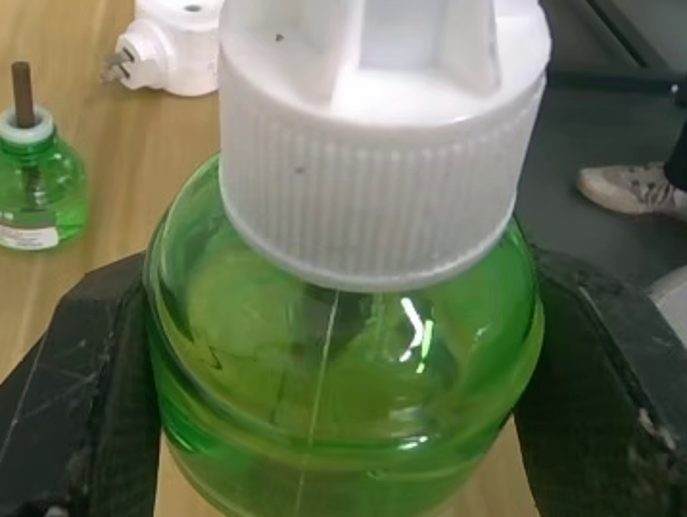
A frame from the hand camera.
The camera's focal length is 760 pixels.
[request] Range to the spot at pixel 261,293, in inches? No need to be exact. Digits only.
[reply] 3
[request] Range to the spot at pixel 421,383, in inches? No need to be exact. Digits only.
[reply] 3
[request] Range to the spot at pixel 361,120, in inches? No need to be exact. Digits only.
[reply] 2
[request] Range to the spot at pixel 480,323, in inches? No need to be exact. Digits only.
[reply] 3
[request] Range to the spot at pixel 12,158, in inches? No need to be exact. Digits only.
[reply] 10
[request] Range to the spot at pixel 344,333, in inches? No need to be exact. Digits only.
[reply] 3
